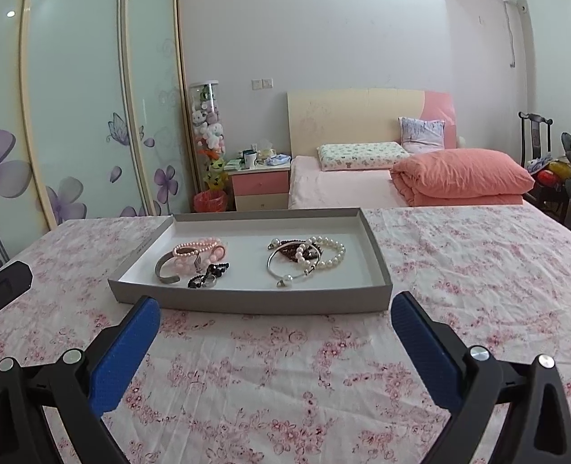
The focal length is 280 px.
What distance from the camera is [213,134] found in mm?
2072

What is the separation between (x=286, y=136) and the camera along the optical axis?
2.25m

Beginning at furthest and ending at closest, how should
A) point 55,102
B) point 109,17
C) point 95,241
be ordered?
1. point 109,17
2. point 55,102
3. point 95,241

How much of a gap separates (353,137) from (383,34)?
0.99 m

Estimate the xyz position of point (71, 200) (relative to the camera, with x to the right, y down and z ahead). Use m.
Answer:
(-0.960, -0.126, 0.977)

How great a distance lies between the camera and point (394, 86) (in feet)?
6.57

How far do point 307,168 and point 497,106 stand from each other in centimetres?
210.2

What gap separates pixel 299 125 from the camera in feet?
6.99

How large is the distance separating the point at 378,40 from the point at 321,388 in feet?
8.17

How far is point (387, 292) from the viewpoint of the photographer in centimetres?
25.8

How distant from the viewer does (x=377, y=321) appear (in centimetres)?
26.0

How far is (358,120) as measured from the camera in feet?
6.83

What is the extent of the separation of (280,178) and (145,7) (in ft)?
5.52

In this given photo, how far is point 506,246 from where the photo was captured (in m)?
0.34

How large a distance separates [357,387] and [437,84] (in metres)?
2.60

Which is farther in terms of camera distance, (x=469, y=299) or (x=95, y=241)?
(x=95, y=241)

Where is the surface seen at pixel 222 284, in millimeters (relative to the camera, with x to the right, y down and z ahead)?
(-77, 65, 335)

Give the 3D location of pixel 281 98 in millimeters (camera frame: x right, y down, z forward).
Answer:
(-24, -1101, 2114)

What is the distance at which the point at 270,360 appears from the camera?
0.23 metres

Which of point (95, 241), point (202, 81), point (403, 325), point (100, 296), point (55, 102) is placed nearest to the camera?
point (403, 325)

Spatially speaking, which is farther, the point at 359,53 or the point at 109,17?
the point at 359,53

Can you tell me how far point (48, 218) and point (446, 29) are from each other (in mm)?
3118

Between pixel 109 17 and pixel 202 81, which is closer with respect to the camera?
pixel 109 17
